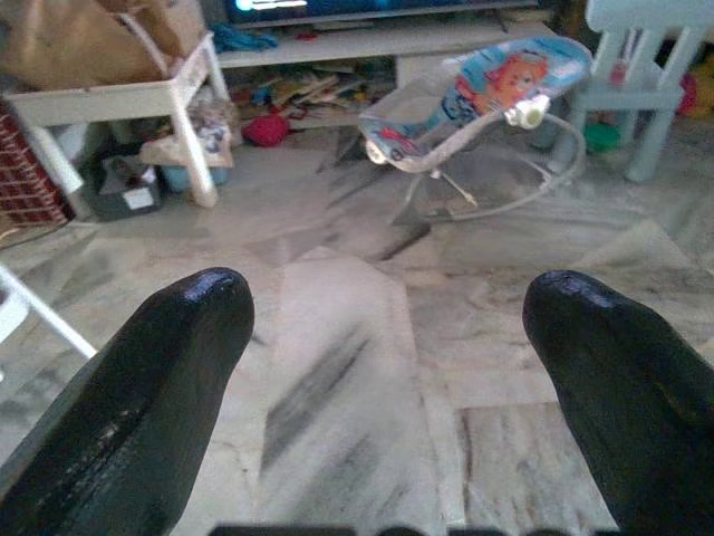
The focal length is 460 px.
In this image, the depth of point (314, 503) is roughly 0.78 m.
From the lens, point (319, 261) is about 1.20 m away.
Point (26, 133) lies at a distance from point (69, 262) of about 0.38 m.
Measured from the camera, point (311, 250) is 1.24 m away.
The distance from the camera to point (69, 262) is 1.26 m.
